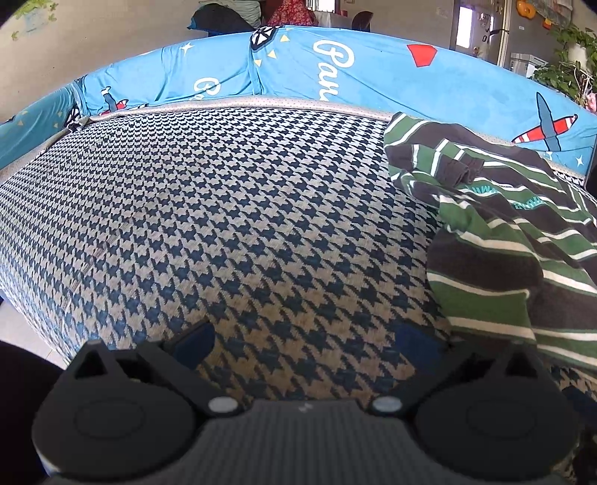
The bare seat at pixel (224,224) is at a depth of 26.5 cm.
Weighing the shirt at pixel (504,231) against the spot at pixel (303,21) for camera distance, the nearer is the shirt at pixel (504,231).
In camera coordinates, the spot at pixel (287,206) has a depth of 28.5 cm.
Relative to the spot at pixel (291,299), the spot at pixel (151,115) is further back by 33.8 cm.
The spot at pixel (517,241) has a depth from the camera of 16.2 cm.
Of the spot at pixel (399,365) and the spot at pixel (402,291), the one farther from the camera is the spot at pixel (402,291).
